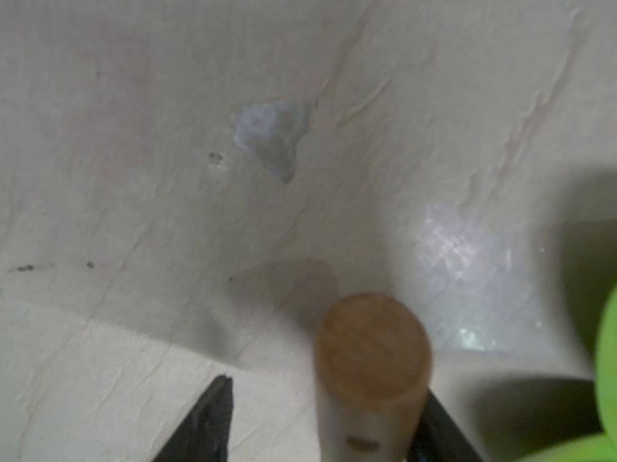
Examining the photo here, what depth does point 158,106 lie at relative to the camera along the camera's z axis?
0.237 feet

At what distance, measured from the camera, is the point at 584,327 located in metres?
0.088

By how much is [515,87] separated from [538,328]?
6.1 centimetres

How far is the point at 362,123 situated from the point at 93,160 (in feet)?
0.203

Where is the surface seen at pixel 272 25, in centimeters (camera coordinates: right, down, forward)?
(-0.7, -3.7, 6.3)

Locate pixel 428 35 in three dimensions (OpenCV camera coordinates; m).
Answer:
(0.023, -0.035, 0.061)

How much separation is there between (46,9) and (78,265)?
0.058 m

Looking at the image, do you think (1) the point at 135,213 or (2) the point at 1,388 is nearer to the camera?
(1) the point at 135,213

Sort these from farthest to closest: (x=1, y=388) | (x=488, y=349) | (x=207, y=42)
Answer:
(x=1, y=388), (x=488, y=349), (x=207, y=42)

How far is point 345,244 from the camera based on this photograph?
0.083m

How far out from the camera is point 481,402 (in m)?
0.105

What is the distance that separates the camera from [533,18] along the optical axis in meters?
0.058

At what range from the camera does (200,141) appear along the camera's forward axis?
0.075 metres

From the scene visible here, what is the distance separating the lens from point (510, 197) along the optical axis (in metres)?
0.074

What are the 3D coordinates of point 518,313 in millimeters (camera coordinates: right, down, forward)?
(55, 20, 88)

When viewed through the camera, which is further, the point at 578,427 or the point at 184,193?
the point at 578,427

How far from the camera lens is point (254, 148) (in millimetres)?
75

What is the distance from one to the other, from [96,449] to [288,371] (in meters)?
0.087

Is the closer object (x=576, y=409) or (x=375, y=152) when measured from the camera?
(x=375, y=152)

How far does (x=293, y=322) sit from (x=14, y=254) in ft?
0.250

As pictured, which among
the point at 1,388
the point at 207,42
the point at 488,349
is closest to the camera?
the point at 207,42

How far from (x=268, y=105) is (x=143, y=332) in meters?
0.074

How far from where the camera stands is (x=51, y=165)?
8.1 cm
